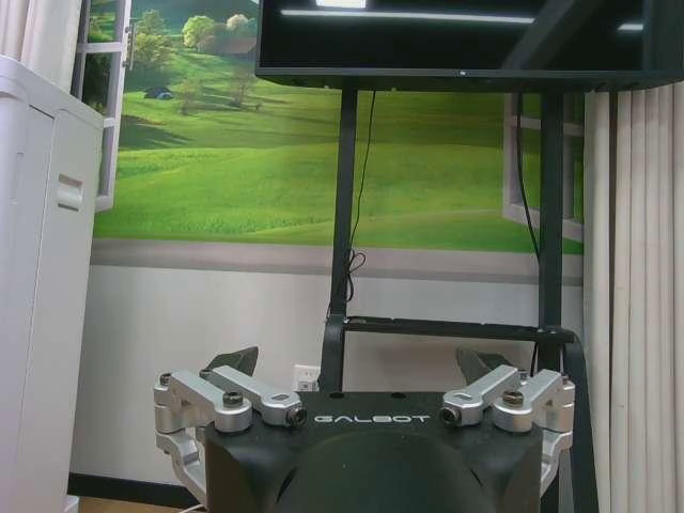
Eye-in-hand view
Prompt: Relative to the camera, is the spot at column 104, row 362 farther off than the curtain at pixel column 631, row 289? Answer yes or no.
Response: yes

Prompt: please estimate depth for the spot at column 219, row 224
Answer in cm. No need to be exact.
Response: about 125 centimetres

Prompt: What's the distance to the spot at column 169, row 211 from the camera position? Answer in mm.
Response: about 1269 millimetres

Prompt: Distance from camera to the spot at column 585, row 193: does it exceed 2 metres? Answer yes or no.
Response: no

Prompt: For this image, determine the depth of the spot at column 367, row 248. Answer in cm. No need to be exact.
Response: about 119 centimetres

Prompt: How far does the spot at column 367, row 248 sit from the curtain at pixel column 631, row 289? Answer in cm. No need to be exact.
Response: about 65 centimetres

